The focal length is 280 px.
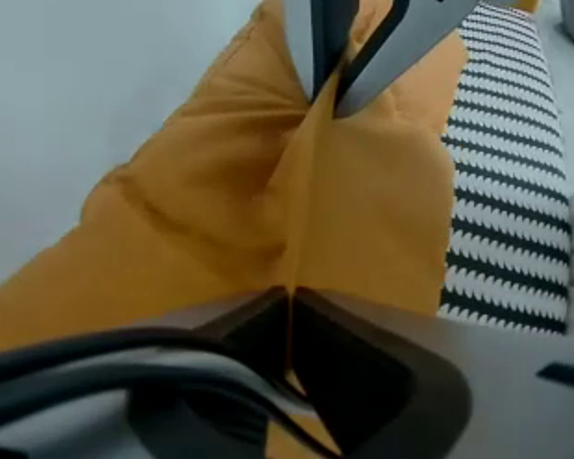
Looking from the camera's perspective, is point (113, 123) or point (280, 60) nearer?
point (280, 60)

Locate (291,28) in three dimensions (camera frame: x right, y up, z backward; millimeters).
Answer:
(3, 110, -128)

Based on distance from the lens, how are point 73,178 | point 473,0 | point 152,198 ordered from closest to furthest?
point 473,0, point 152,198, point 73,178

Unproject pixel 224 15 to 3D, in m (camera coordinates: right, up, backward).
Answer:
(-0.085, 0.279, -0.293)

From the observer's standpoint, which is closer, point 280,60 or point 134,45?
point 280,60

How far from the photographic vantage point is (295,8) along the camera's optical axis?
0.386ft

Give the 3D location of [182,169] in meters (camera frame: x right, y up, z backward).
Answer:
(-0.057, 0.031, -0.145)

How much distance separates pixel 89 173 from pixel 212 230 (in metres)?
0.203

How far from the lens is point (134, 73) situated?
23.5 cm

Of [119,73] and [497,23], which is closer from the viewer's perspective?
[119,73]

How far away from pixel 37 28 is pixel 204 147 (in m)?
0.183

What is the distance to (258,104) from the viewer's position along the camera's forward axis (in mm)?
160

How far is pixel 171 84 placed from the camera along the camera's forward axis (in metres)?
0.282

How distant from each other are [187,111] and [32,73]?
0.152m

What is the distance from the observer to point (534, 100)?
0.534 meters

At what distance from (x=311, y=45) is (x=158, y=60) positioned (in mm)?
213

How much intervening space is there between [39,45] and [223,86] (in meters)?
0.165

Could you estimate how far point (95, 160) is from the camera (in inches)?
9.74

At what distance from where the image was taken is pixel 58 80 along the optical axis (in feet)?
0.576

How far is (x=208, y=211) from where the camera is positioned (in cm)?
14.2

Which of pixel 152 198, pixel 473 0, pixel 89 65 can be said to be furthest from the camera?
pixel 89 65

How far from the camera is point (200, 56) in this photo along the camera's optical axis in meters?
0.298

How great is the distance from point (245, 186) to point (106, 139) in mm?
204
